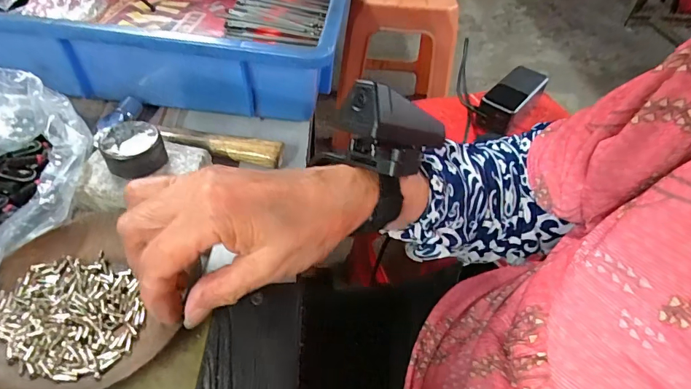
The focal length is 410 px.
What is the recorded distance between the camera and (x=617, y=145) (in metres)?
0.213

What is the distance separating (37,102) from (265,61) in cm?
16.1

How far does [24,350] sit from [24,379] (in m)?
0.015

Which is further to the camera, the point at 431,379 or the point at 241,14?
the point at 241,14

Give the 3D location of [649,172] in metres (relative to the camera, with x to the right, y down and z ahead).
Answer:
(0.153, -0.011, 0.205)

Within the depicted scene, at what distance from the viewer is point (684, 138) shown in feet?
0.617

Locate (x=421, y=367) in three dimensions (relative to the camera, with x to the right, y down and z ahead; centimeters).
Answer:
(6.1, 13.8, 32.4)

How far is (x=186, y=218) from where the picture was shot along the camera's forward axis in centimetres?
18.7

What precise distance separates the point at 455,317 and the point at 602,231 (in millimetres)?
169

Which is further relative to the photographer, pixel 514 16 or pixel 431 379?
pixel 514 16

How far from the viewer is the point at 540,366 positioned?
7.95 inches

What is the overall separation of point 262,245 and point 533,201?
0.217 m

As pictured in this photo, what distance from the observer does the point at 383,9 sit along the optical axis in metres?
1.043

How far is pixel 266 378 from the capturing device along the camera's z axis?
21.3 cm

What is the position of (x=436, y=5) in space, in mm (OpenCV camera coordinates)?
(235, -491, 1056)

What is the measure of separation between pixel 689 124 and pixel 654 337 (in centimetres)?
9.6

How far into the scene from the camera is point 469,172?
29.5cm

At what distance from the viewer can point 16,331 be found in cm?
21.1

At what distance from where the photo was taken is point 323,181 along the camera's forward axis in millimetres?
218

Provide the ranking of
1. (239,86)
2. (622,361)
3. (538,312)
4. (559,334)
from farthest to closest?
(239,86)
(538,312)
(559,334)
(622,361)

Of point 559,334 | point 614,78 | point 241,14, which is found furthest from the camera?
point 614,78

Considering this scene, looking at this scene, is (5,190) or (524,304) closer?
(524,304)

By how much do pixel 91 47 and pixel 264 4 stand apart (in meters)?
0.230
